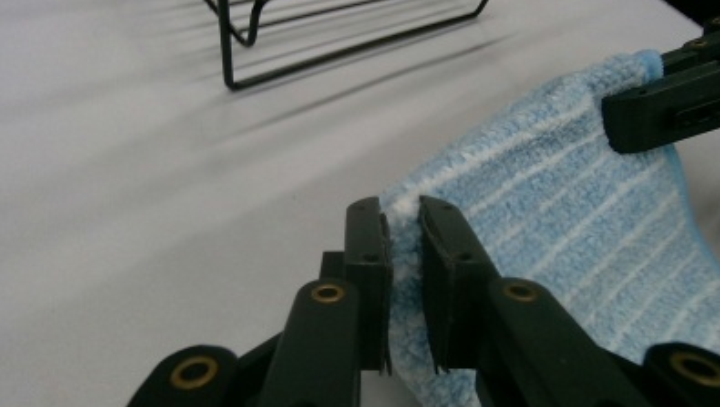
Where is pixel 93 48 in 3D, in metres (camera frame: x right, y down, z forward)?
(-0.127, -0.074, 0.187)

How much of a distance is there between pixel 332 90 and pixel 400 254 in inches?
5.52

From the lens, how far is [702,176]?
254 millimetres

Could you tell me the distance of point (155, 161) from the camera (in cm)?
16.4

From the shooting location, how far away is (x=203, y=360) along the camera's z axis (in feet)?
0.197

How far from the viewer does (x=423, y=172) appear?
0.107 metres

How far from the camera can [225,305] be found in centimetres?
14.1

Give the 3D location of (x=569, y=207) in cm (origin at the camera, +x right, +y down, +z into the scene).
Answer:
(6.7, 0.1, 12.6)

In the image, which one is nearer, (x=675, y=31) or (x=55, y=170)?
(x=55, y=170)

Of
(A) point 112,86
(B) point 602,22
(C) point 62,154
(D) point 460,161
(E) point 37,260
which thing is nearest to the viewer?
(D) point 460,161

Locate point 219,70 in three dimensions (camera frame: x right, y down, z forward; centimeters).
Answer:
(-7.1, -6.7, 20.0)

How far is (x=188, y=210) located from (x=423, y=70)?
160 millimetres

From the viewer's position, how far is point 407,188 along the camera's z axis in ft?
0.335

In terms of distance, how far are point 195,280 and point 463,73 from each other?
197 millimetres

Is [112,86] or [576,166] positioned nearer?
[576,166]

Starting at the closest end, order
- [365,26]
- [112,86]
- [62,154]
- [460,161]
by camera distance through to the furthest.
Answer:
[460,161], [62,154], [112,86], [365,26]

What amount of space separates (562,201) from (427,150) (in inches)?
3.53

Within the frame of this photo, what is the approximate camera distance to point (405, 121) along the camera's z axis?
0.214 m

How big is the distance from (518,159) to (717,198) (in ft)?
0.704

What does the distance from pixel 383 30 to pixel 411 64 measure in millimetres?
33

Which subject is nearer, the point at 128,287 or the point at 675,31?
the point at 128,287

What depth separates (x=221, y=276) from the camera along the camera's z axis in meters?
0.146

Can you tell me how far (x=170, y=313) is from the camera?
0.135 m
